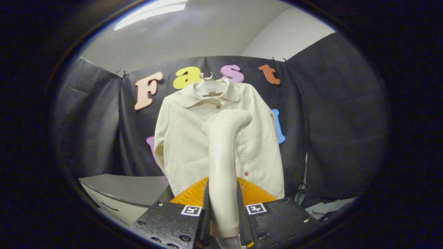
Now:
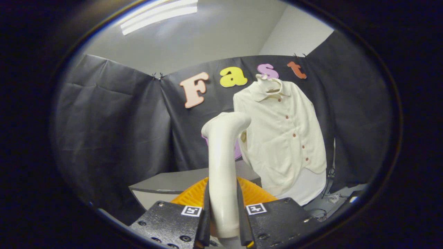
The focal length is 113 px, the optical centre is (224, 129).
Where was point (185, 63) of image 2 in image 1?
[160, 61]
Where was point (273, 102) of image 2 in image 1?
[208, 110]
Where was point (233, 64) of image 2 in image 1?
[193, 64]
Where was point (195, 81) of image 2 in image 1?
[149, 81]
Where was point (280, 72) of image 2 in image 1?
[247, 75]
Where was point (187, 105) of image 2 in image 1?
[136, 106]
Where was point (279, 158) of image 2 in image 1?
hidden
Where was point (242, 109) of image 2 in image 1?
[165, 117]
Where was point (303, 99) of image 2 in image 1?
[258, 107]
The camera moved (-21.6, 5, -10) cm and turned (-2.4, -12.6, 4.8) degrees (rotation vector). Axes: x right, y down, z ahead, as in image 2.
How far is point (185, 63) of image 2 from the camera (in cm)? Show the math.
Same point in image 1: (160, 61)
Lens distortion: too large to triangulate
Estimated depth ≈ 189.9 cm
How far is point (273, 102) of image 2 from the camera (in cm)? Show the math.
Same point in image 1: (208, 110)
Lens distortion: too large to triangulate
Estimated depth ≈ 49.2 cm
